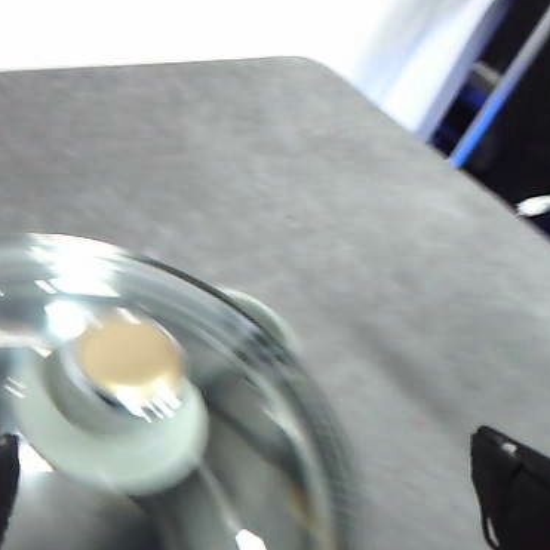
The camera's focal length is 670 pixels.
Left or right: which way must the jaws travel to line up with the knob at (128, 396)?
Confirmed: left.
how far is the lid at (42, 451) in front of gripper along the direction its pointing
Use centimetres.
9.4 centimetres more.
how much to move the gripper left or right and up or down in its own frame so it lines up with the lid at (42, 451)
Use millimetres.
Move 73 millimetres to the left and 58 millimetres down.
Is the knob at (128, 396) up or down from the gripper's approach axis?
The gripper should go down.
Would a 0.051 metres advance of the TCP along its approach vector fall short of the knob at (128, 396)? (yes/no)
yes
